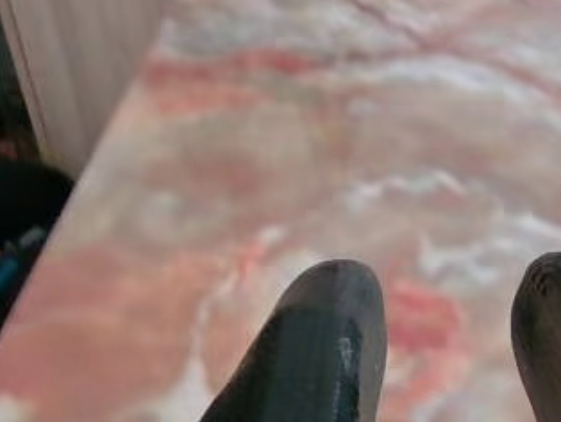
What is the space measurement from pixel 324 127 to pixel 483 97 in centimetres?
11.1

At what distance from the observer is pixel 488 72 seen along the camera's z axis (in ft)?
1.600

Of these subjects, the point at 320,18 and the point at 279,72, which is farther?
the point at 320,18

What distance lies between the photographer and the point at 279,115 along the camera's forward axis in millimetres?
442

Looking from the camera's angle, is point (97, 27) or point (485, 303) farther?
point (97, 27)

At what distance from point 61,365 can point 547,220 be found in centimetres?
22.3

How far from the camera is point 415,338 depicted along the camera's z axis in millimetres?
276

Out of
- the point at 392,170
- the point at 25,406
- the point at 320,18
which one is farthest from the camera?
the point at 320,18

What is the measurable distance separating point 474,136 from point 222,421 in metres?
0.368

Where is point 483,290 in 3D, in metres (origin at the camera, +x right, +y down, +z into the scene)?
(0.086, 0.034, 0.297)

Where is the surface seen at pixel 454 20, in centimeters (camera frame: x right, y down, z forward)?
(14.3, -15.6, 58.0)

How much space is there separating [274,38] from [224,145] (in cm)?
16.8

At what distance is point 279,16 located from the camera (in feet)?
1.948

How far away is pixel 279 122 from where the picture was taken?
0.435 meters

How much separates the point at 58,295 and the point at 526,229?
0.209m

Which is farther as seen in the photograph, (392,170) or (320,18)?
(320,18)

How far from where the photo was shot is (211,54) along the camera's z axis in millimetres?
526

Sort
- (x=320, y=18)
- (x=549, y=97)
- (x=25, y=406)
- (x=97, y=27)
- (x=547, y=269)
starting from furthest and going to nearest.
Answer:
(x=97, y=27), (x=320, y=18), (x=549, y=97), (x=25, y=406), (x=547, y=269)

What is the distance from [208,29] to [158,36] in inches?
1.51

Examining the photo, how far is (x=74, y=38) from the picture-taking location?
3.859ft

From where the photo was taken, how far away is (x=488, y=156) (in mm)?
391

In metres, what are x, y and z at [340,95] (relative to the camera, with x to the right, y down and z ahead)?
(0.040, -0.074, 0.464)

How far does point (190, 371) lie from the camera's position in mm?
271
